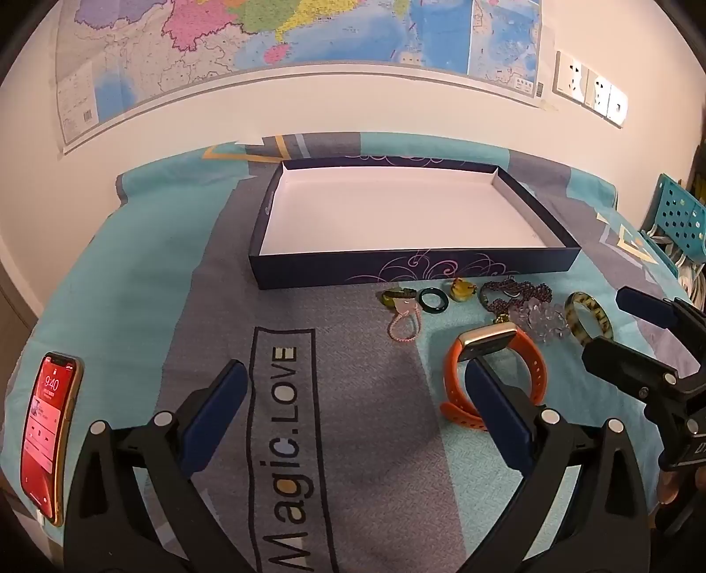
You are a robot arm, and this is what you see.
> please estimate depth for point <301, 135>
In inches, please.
about 13.5 inches
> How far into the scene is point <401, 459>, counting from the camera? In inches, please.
about 4.5 inches
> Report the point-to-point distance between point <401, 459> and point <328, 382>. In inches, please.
about 2.3 inches
